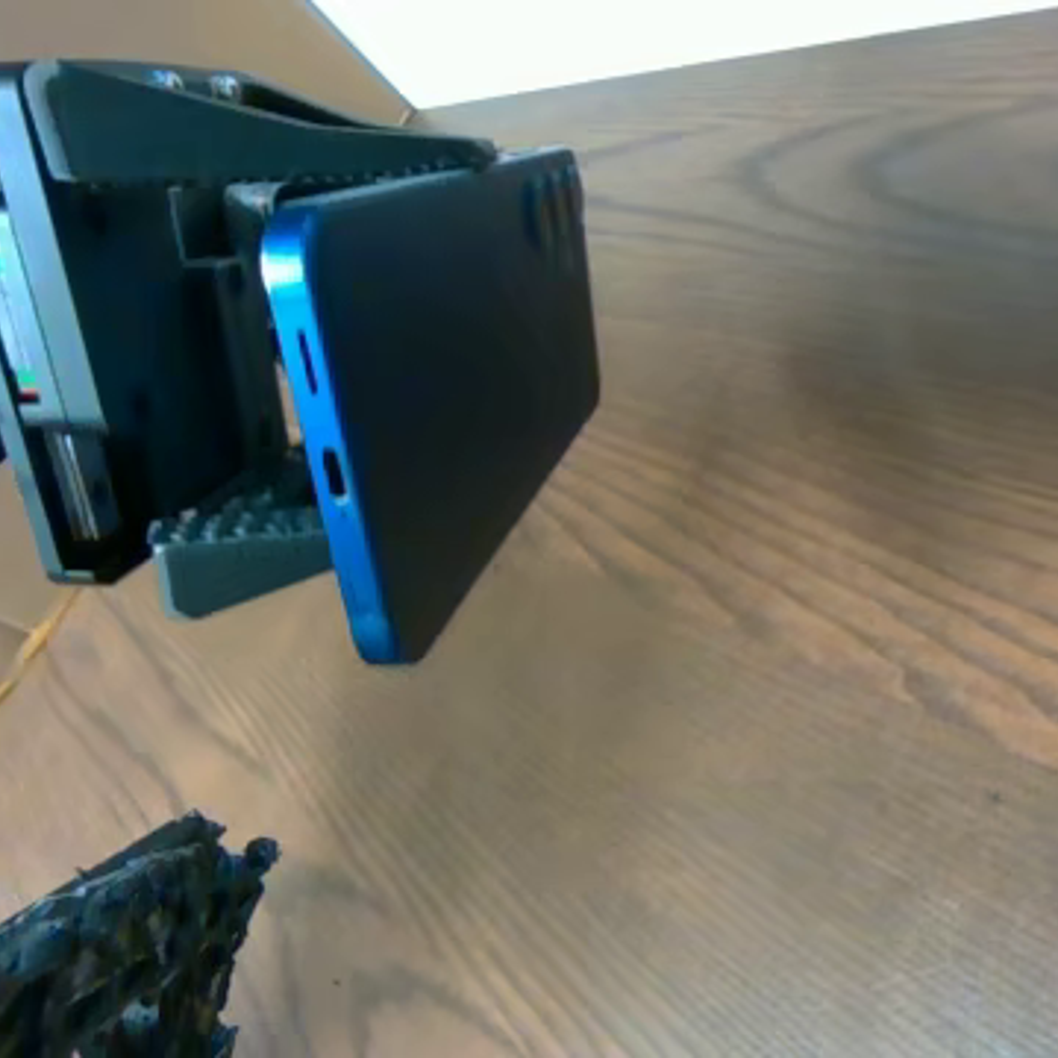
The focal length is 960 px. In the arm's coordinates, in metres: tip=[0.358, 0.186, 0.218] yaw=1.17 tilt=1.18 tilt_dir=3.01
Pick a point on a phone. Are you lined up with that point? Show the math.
Phone: at (424, 265)
Spot straight below the gripper: right of the image
Gap right in the image ~ -0.038 m
Gap up in the image ~ 0.103 m
Image right, in the arm's axes = (cos(yaw), sin(yaw)) = (cos(1.17), sin(1.17)) = (0.390, 0.921)
Image up, in the arm's axes = (-sin(yaw), cos(yaw)) = (-0.921, 0.390)
Move = gap right * image right + gap up * image up = -0.038 * (0.390, 0.921) + 0.103 * (-0.921, 0.390) = (-0.110, 0.005) m
Target = tip + move = (0.358, 0.186) + (-0.110, 0.005) = (0.248, 0.191) m
Distance to move = sqrt((-0.110)**2 + 0.005**2) = 0.110 m
Lined up (within 0.02 m)? 0.110 >= 0.02, so no
